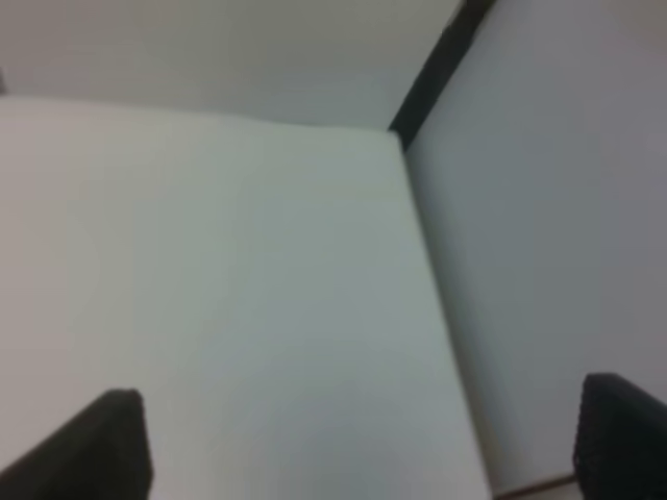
Q: What is the distance between the spot at (530,125) and the spot at (631,244), measured point to point? Measure in inches. Round it.
A: 6 in.
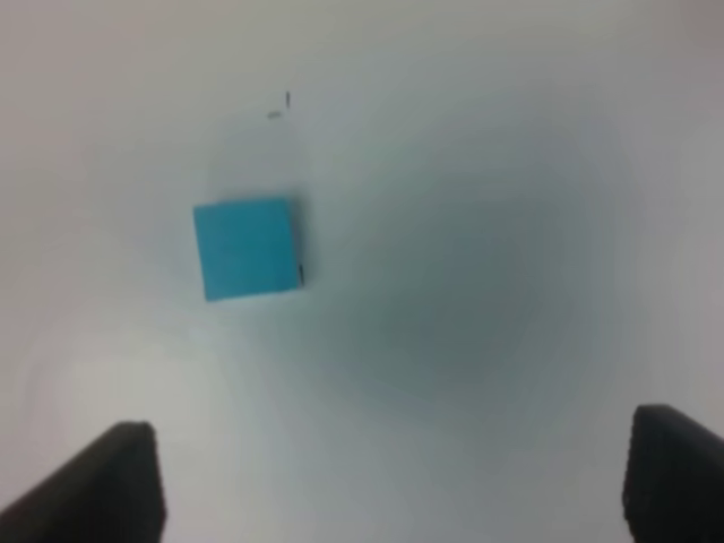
Q: What is the distance between the spot at (146,197) and the spot at (270,295), measured point to point? Measure in inches. Round it.
A: 3 in.
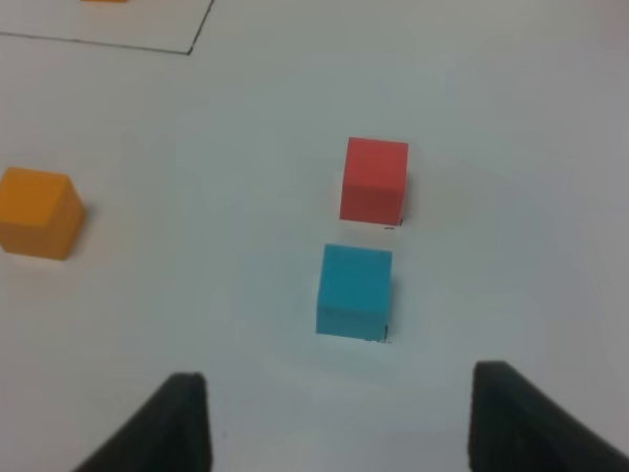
Q: What is the distance between the spot at (566,438) and the spot at (546,242), measured point to point? Measure in inches. Round it.
A: 14 in.
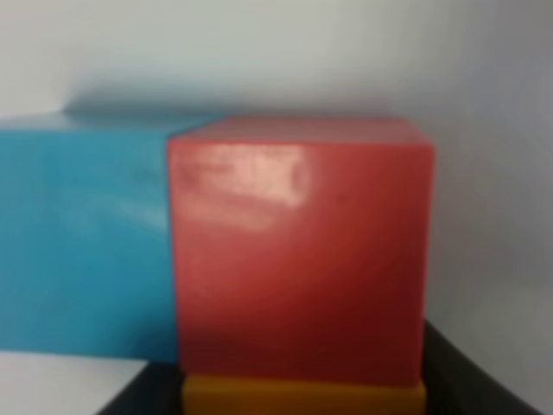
Q: What is the distance between the spot at (501,207) and the spot at (174,399), measured point to point? Measure in inches. Round it.
A: 4 in.
